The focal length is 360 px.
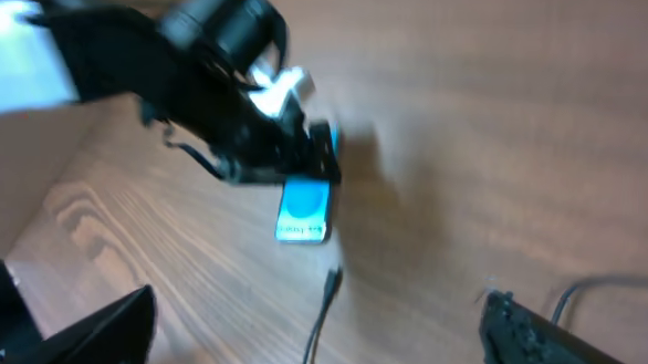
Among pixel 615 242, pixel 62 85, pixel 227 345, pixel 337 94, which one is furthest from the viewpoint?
pixel 337 94

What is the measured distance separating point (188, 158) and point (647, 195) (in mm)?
572

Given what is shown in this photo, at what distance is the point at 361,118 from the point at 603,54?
0.249 meters

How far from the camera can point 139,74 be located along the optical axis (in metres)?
0.239

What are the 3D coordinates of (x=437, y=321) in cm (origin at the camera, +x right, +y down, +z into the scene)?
(9.9, 12.2, 31.5)

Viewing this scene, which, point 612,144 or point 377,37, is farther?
point 377,37

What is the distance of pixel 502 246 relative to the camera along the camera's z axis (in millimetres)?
315

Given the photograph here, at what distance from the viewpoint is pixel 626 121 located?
1.010 feet

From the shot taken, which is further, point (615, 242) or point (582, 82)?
point (582, 82)

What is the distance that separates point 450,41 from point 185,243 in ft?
1.454

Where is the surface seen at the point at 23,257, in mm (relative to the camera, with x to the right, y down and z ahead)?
(-624, 156, 731)

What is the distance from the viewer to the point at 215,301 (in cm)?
44.2

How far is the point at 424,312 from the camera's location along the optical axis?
1.061ft

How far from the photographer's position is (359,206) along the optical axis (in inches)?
15.70

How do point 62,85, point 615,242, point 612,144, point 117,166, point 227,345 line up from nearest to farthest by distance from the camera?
point 62,85 → point 615,242 → point 612,144 → point 227,345 → point 117,166

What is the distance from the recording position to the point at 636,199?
0.282 m

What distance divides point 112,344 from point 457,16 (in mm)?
487

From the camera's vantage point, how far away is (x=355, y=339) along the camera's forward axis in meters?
0.343

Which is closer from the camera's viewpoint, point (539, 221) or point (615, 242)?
point (615, 242)

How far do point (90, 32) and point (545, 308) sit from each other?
0.375 m

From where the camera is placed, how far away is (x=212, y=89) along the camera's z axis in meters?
0.284

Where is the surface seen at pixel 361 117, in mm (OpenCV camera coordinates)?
(46, -81, 450)

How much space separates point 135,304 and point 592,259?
1.058 feet
